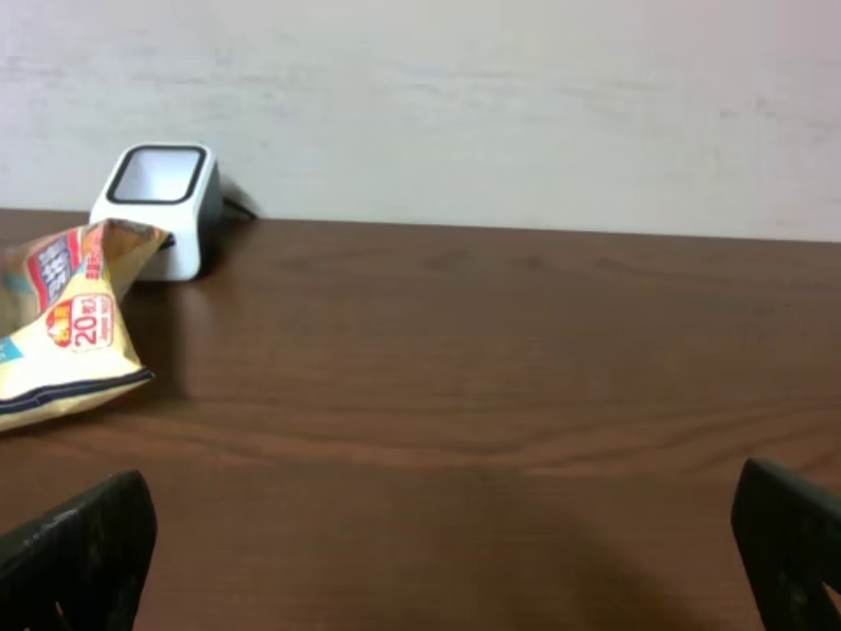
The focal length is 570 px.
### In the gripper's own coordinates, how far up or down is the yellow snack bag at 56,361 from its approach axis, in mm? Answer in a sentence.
For the arm to point straight at the yellow snack bag at 56,361, its up/down shift in gripper coordinates is 79 mm down.

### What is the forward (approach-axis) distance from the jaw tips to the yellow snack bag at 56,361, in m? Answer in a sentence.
In the pointing direction, the distance still to close between the jaws and the yellow snack bag at 56,361 is 0.192 m.

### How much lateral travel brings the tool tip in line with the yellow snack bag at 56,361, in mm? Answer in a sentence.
The left-right offset of the yellow snack bag at 56,361 with respect to the end effector is 205 mm to the left.

